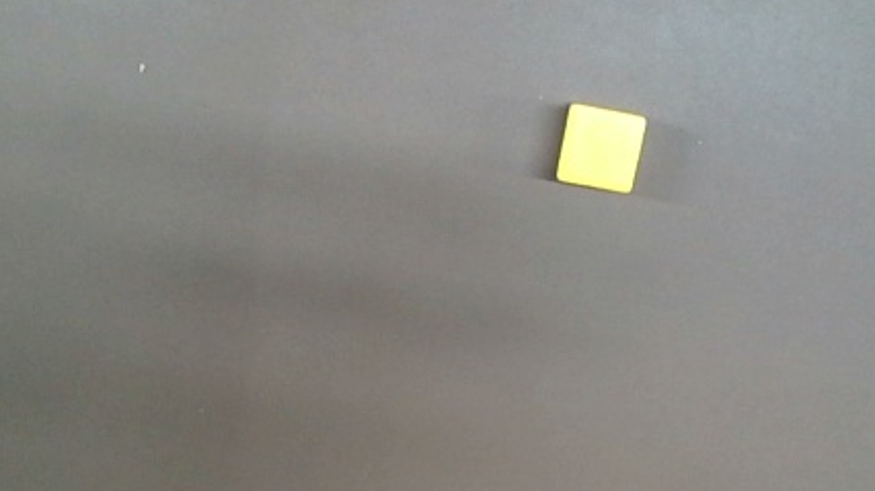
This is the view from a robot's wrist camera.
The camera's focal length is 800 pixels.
Measured across, the yellow block comes to 2.0in.
